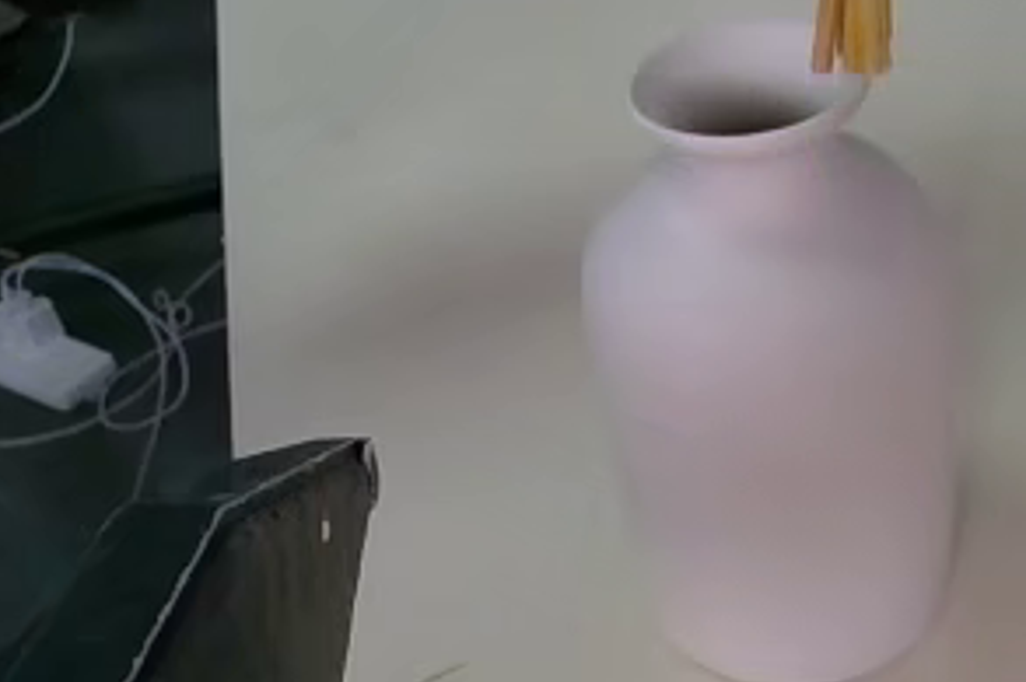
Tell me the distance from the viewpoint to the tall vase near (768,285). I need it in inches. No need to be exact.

I'd estimate 10 inches.

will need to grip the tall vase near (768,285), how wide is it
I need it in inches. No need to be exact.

It's about 3 inches across.

